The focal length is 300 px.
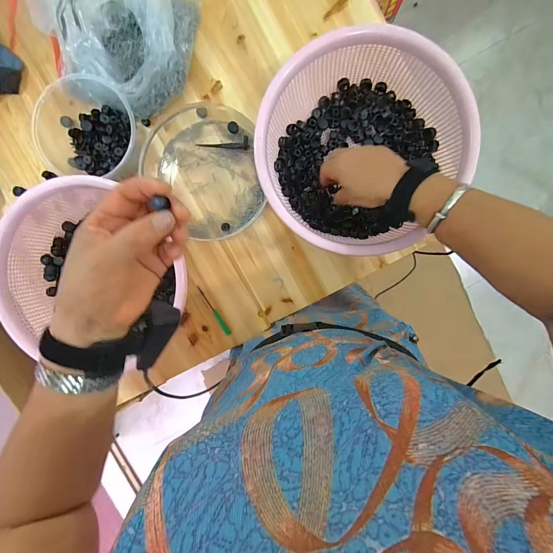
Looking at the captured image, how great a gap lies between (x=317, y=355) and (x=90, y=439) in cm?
22.0

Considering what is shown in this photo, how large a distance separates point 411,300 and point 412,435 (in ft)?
5.135

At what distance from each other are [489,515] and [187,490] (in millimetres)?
148

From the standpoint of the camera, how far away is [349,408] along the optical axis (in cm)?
19.0

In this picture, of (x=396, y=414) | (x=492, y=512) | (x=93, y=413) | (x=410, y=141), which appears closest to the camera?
(x=492, y=512)

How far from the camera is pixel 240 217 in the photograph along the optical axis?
497 millimetres

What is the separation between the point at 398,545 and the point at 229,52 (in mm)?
600

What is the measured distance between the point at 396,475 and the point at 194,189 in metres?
0.472

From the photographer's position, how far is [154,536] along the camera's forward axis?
157 mm

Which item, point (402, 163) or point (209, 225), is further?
point (209, 225)

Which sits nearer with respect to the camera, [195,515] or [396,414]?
[195,515]

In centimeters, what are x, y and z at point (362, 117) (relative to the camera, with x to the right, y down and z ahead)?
(13.2, -24.4, 46.1)

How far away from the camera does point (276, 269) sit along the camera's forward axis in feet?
1.681

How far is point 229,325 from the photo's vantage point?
20.69 inches

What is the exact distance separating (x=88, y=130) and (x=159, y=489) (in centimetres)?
51.2

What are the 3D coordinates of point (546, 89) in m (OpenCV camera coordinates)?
(1.070, -0.743, 1.197)

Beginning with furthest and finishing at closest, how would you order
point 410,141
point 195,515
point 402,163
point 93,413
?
point 410,141
point 402,163
point 93,413
point 195,515

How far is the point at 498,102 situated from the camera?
1247 millimetres

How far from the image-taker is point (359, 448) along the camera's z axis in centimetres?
16.5

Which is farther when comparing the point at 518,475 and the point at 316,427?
the point at 316,427

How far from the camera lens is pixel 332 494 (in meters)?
0.149

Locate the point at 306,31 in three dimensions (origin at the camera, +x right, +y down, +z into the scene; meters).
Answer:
(0.046, -0.381, 0.469)

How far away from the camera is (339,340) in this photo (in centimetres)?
33.6
